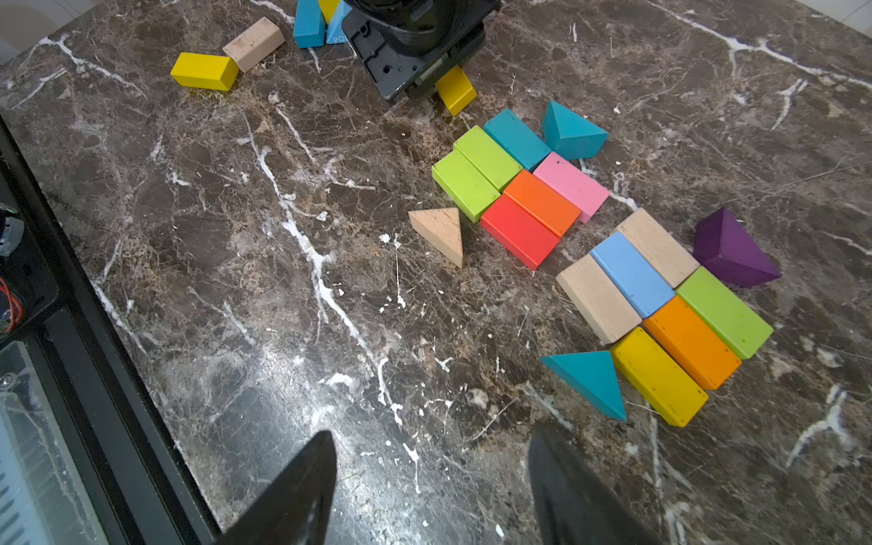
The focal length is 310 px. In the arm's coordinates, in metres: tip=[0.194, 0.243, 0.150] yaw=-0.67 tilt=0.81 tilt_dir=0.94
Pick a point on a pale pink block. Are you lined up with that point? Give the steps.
Pale pink block: at (567, 180)
Where the gripper would land if it went straight down: (444, 413)
Offset right in the picture ~ 0.106 m
Offset up in the picture ~ 0.172 m
Picture right, in the arm's axes = (cos(yaw), sin(yaw)) = (cos(-0.67), sin(-0.67)) = (0.784, -0.621)
Picture up, in the arm's axes = (-sin(yaw), cos(yaw)) = (0.621, 0.784)
Move = offset right * picture right + offset up * picture up = 0.106 * (0.784, -0.621) + 0.172 * (0.621, 0.784) = (0.190, 0.069) m
Goal = tip + move = (0.194, 0.243) + (0.190, 0.069) = (0.384, 0.312) m
Length of the move = sqrt(0.190**2 + 0.069**2) = 0.202 m
Lined up (within 0.02 m)? 0.202 >= 0.02, so no
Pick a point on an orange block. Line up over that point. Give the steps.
Orange block: at (679, 330)
Where the gripper would land if it went straight down: (444, 413)
Offset right in the picture ~ 0.169 m
Offset up in the picture ~ 0.054 m
Picture right, in the arm's axes = (cos(yaw), sin(yaw)) = (cos(-0.67), sin(-0.67)) = (0.784, -0.621)
Picture up, in the arm's axes = (-sin(yaw), cos(yaw)) = (0.621, 0.784)
Move = offset right * picture right + offset up * picture up = 0.169 * (0.784, -0.621) + 0.054 * (0.621, 0.784) = (0.166, -0.063) m
Goal = tip + move = (0.194, 0.243) + (0.166, -0.063) = (0.360, 0.180) m
Length of the move = sqrt(0.166**2 + (-0.063)**2) = 0.178 m
Lined up to begin with (within 0.02 m)? 0.178 >= 0.02, so no
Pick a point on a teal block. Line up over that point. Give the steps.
Teal block: at (573, 137)
Where the gripper would land if it went straight down: (444, 413)
Offset right in the picture ~ 0.109 m
Offset up in the picture ~ 0.202 m
Picture right, in the arm's axes = (cos(yaw), sin(yaw)) = (cos(-0.67), sin(-0.67)) = (0.784, -0.621)
Picture up, in the arm's axes = (-sin(yaw), cos(yaw)) = (0.621, 0.784)
Move = offset right * picture right + offset up * picture up = 0.109 * (0.784, -0.621) + 0.202 * (0.621, 0.784) = (0.211, 0.091) m
Goal = tip + move = (0.194, 0.243) + (0.211, 0.091) = (0.405, 0.334) m
Length of the move = sqrt(0.211**2 + 0.091**2) = 0.230 m
Lined up to begin with (within 0.02 m)? 0.230 >= 0.02, so no
